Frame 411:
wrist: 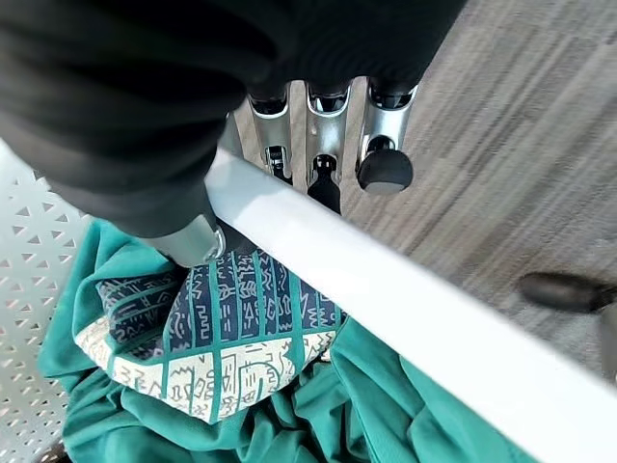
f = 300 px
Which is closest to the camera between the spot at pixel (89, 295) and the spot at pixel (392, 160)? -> The spot at pixel (392, 160)
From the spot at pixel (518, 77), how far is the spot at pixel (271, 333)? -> 74.8 cm
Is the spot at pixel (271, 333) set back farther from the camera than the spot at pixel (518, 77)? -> Nope
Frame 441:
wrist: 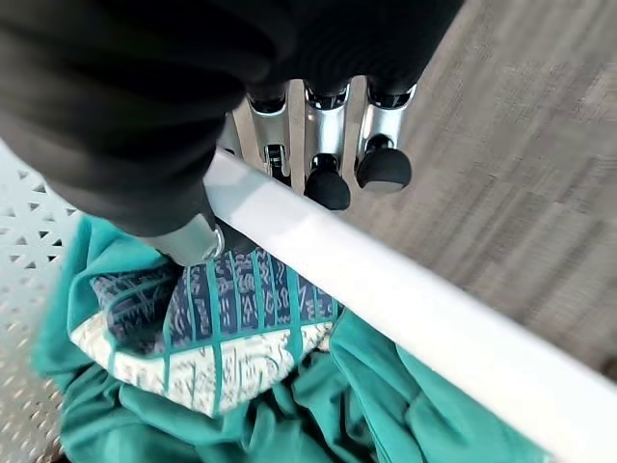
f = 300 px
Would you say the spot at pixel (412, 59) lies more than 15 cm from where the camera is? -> Nope
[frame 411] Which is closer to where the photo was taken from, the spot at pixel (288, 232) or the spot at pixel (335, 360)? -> The spot at pixel (288, 232)
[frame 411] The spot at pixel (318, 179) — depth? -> 14.0 cm
